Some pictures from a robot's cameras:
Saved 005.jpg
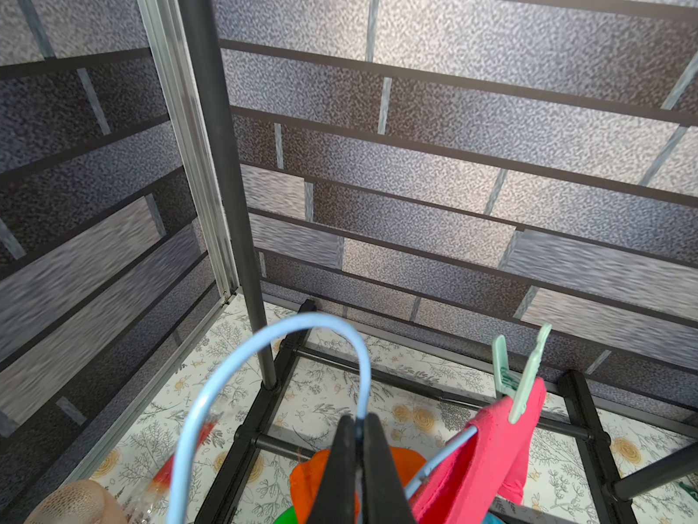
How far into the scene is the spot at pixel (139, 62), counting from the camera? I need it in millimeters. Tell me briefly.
Depth: 418 millimeters.
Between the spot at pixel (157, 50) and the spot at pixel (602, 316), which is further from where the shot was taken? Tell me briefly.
The spot at pixel (602, 316) is further.
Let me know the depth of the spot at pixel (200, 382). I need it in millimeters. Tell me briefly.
About 542 millimeters.
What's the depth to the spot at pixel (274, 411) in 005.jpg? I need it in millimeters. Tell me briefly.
About 513 millimeters from the camera.
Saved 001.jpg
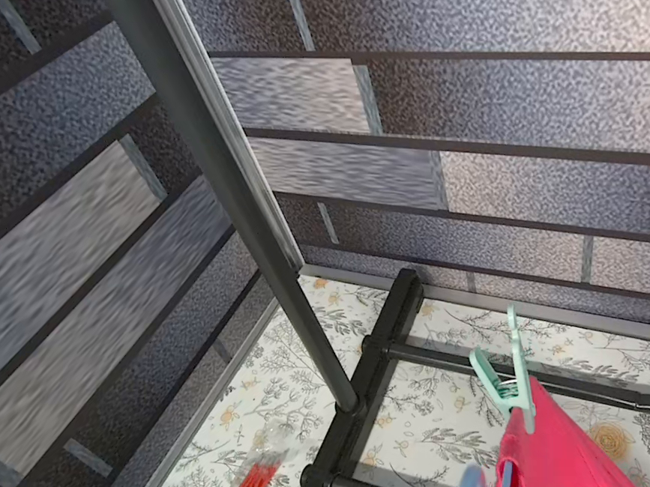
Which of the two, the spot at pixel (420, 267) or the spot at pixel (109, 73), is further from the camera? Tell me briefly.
The more distant is the spot at pixel (420, 267).
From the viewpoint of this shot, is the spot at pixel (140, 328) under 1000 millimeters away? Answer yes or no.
Yes
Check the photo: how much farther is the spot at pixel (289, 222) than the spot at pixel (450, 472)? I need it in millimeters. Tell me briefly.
I'd say 284 millimeters.
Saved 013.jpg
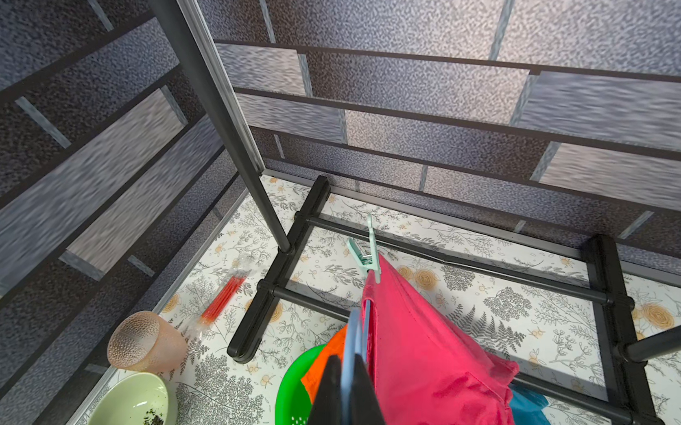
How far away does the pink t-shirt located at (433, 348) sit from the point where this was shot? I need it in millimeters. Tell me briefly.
Close to 337 millimeters.
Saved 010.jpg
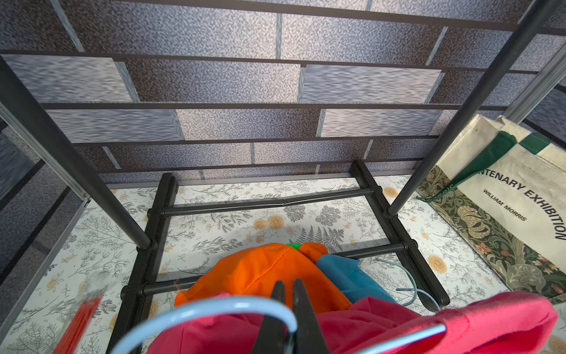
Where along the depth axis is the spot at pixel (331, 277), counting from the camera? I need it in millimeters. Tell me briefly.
Roughly 320 millimeters.
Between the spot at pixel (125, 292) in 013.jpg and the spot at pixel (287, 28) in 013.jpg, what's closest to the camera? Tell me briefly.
It's the spot at pixel (287, 28) in 013.jpg.
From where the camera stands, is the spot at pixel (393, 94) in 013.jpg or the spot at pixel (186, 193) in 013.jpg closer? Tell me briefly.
The spot at pixel (393, 94) in 013.jpg is nearer.
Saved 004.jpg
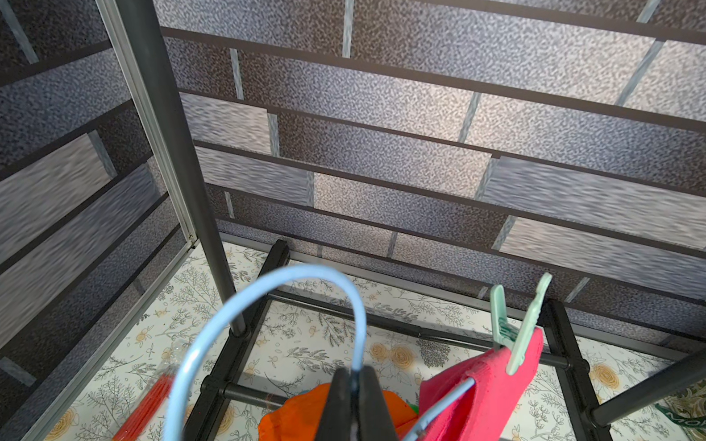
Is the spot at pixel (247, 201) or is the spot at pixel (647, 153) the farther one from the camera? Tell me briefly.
the spot at pixel (247, 201)
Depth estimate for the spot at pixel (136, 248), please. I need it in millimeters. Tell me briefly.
568 millimeters or so.
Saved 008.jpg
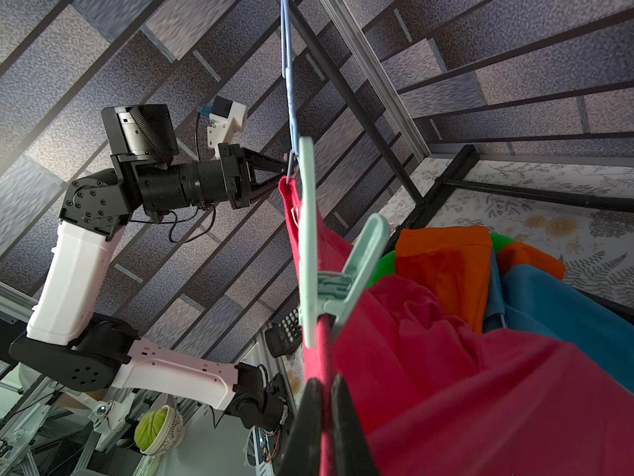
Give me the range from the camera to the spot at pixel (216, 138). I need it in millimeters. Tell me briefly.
I'd estimate 408 millimeters.
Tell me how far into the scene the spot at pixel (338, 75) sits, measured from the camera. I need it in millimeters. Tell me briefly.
The depth is 506 millimeters.
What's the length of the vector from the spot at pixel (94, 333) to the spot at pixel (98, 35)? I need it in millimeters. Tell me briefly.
I'd say 548 millimeters.
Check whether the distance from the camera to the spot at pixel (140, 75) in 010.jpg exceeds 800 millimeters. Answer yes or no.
No
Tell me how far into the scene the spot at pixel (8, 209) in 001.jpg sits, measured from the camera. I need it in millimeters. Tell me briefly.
It's about 520 millimeters away.
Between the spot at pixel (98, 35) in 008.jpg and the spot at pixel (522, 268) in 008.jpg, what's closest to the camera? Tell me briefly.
I'd say the spot at pixel (522, 268) in 008.jpg.
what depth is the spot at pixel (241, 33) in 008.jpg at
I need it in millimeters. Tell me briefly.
It's about 646 millimeters away.
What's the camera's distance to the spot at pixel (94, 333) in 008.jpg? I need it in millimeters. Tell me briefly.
Around 424 millimeters.
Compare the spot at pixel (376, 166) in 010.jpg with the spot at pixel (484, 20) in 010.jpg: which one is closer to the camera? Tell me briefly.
the spot at pixel (484, 20) in 010.jpg
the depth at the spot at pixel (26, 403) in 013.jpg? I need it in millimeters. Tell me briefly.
About 424 millimeters from the camera.
